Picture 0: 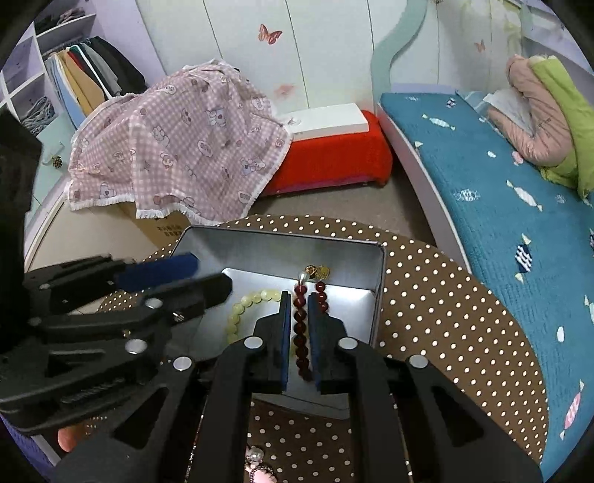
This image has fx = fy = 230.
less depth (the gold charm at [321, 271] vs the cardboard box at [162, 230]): the gold charm
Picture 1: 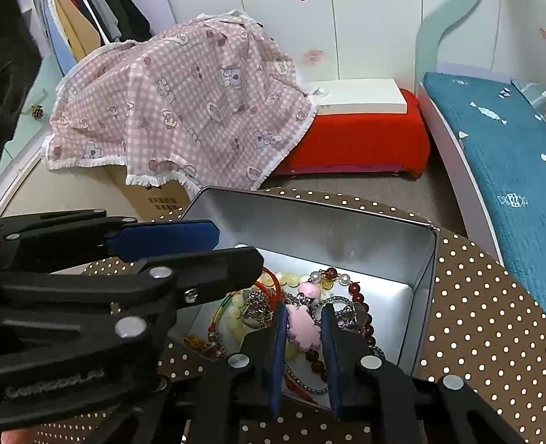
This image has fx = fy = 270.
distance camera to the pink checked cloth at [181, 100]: 0.669 m
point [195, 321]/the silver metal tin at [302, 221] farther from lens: point [195, 321]
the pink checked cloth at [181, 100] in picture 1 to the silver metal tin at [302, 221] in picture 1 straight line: 0.676 m
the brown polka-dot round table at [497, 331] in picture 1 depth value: 0.120 m
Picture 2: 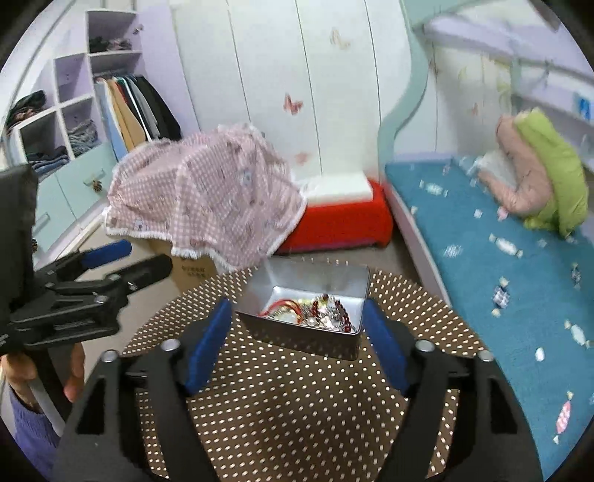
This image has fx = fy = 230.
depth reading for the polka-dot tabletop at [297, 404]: 0.206 m
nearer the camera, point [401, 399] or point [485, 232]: point [401, 399]
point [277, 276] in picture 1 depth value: 0.184 m
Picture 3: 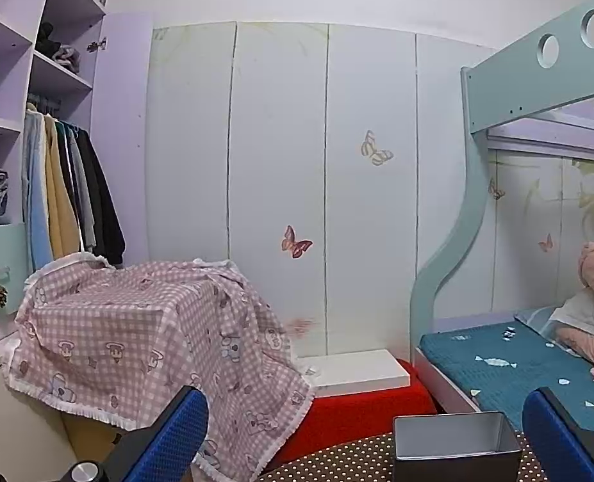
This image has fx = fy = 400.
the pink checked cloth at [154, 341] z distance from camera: 0.827 m
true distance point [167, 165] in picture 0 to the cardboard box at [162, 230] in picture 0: 0.443 m
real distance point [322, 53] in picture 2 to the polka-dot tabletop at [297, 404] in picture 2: 1.464 m
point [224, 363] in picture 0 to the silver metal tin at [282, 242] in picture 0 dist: 0.090 m
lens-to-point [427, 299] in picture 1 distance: 0.093 m
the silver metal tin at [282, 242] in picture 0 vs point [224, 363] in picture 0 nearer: point [224, 363] in picture 0
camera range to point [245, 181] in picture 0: 1.001 m
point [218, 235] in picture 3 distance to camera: 1.599 m
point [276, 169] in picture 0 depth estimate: 1.048 m
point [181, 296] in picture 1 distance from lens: 0.080 m
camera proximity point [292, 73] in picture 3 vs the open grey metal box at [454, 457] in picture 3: the open grey metal box at [454, 457] in picture 3
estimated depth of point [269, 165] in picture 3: 1.588 m
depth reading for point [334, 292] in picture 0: 0.176 m
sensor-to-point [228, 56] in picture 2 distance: 0.989 m
